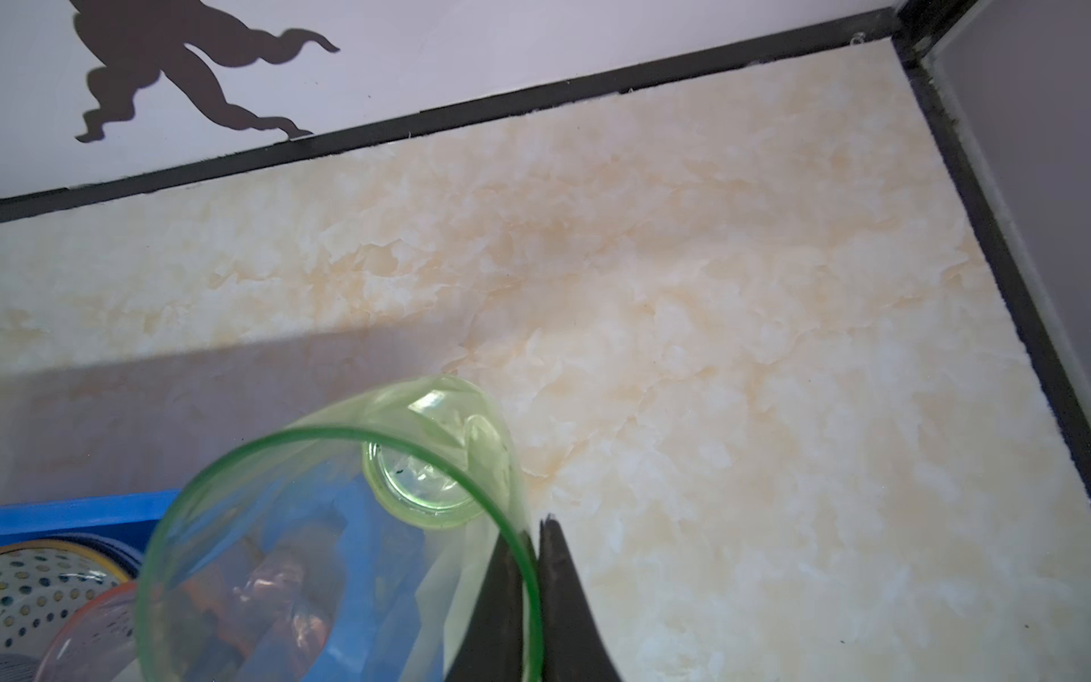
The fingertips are 17.1 centimetres off the floor.
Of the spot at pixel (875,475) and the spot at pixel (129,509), the spot at pixel (129,509) is higher.
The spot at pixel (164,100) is 3.7 centimetres above the floor.
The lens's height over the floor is 27.4 centimetres.
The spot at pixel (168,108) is 3.1 centimetres above the floor.
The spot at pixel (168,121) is 2.1 centimetres above the floor.
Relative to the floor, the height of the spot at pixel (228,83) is 3.8 centimetres.
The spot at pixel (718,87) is 0.0 centimetres above the floor.
